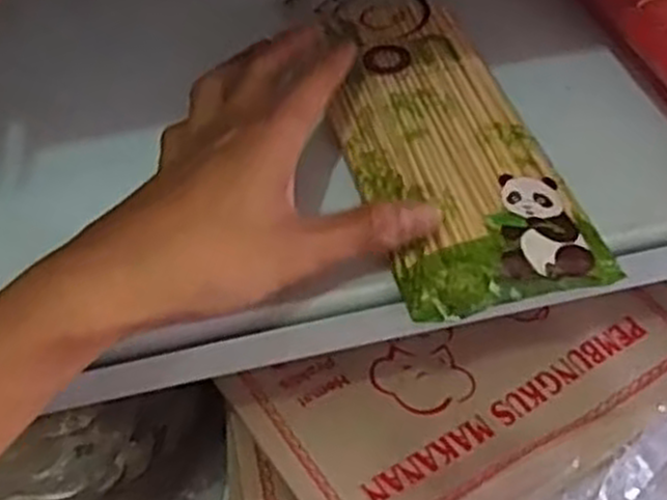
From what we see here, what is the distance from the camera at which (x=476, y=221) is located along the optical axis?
356 millimetres

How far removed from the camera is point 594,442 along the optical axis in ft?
1.52

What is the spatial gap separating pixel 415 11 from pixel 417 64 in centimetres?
4.5

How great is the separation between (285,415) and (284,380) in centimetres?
2.4

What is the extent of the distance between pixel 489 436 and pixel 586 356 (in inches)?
3.20

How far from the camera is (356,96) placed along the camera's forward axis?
41.4 cm

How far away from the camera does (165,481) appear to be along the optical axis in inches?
24.01

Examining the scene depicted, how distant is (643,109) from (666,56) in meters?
0.03

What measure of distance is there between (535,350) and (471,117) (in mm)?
171

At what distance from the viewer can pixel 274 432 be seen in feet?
1.55

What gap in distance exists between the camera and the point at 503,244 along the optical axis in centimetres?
34.8

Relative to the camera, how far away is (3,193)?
402 mm

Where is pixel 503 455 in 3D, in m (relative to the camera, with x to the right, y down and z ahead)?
(0.092, 0.111, 0.457)

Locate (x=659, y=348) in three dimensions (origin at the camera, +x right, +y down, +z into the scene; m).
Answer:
(0.196, 0.058, 0.508)

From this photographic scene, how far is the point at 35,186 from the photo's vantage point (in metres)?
0.41

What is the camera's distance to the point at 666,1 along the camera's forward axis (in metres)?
0.42

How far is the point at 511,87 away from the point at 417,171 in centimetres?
10.5

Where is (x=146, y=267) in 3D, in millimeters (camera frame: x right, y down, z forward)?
(-64, 6, 281)
